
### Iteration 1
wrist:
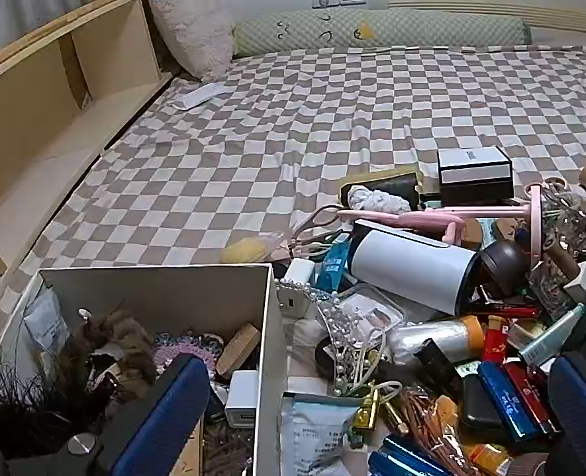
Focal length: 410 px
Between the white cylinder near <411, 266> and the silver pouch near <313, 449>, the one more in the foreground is the silver pouch.
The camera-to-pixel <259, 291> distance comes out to 36 cm.
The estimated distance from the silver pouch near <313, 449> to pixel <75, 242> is 49 cm.

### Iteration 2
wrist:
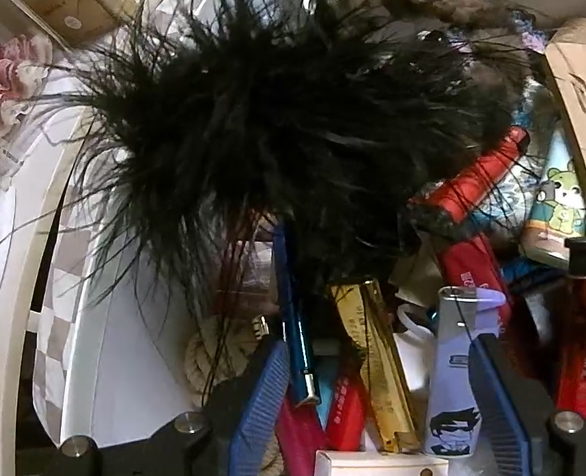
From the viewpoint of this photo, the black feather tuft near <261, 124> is 10 cm away.
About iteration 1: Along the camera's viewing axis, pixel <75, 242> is 58 cm out.
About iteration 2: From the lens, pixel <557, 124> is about 14 cm away.
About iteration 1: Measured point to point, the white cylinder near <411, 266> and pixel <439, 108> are 49 cm apart.
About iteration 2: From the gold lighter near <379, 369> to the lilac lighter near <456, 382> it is 3 cm.
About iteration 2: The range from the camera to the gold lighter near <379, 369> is 14 cm.
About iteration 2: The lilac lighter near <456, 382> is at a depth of 13 cm.
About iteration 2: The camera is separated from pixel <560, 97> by 13 cm.
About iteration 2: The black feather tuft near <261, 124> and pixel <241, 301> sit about 10 cm from each other.
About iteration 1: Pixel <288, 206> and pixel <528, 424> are 42 cm apart.
